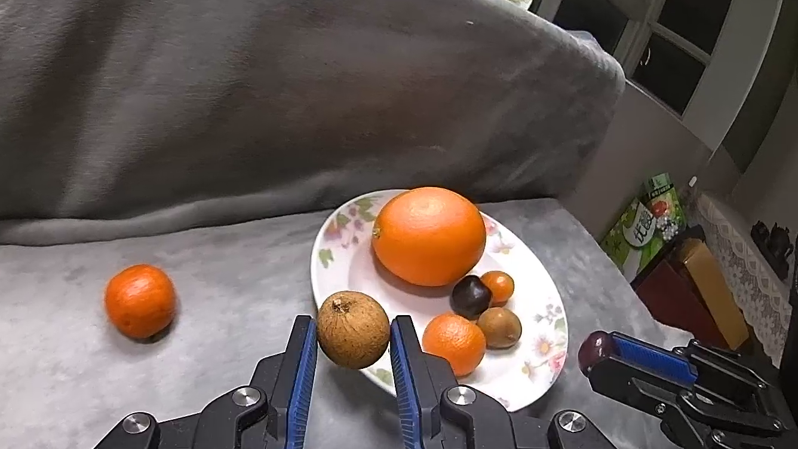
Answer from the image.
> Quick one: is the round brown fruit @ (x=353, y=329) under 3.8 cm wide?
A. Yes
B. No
A
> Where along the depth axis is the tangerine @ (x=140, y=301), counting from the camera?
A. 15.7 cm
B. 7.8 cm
A
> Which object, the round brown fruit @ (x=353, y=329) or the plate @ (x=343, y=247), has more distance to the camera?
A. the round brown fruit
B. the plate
B
